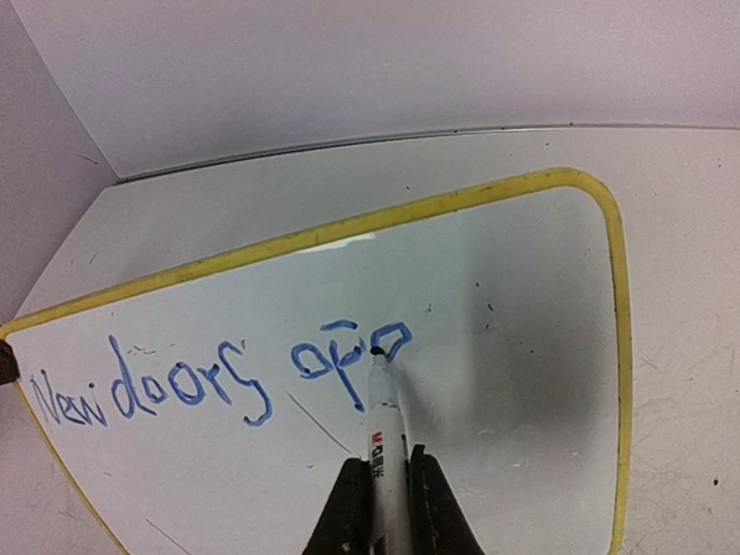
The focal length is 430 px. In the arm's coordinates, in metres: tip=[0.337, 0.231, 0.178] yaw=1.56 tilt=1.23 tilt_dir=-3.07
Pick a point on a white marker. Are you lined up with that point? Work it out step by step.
White marker: at (387, 426)
Spot straight below the gripper: (466, 545)
Offset right in the image ≈ -0.003 m
Offset up in the image ≈ 0.014 m
Image right, in the arm's axes = (cos(yaw), sin(yaw)) = (cos(1.56), sin(1.56)) = (0.011, 1.000)
Image up, in the arm's axes = (-sin(yaw), cos(yaw)) = (-1.000, 0.011)
Move = offset right × image right + offset up × image up = -0.003 × (0.011, 1.000) + 0.014 × (-1.000, 0.011) = (-0.014, -0.003) m
Target = tip + move = (0.337, 0.231) + (-0.014, -0.003) = (0.323, 0.228) m
Distance to move = √((-0.014)² + (-0.003)²) = 0.014 m
Lined up (within 0.02 m)? 0.014 < 0.02, so yes
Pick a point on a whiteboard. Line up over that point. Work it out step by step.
Whiteboard: at (216, 372)
Spot straight below the gripper: (466, 545)
Offset right in the image ≈ -0.075 m
Offset up in the image ≈ 0.047 m
Image right, in the arm's axes = (cos(yaw), sin(yaw)) = (cos(1.56), sin(1.56)) = (0.011, 1.000)
Image up, in the arm's axes = (-sin(yaw), cos(yaw)) = (-1.000, 0.011)
Move = offset right × image right + offset up × image up = -0.075 × (0.011, 1.000) + 0.047 × (-1.000, 0.011) = (-0.048, -0.074) m
Target = tip + move = (0.337, 0.231) + (-0.048, -0.074) = (0.289, 0.157) m
Distance to move = √((-0.048)² + (-0.074)²) = 0.088 m
Lined up to begin with (within 0.02 m)? 0.088 ≥ 0.02, so no
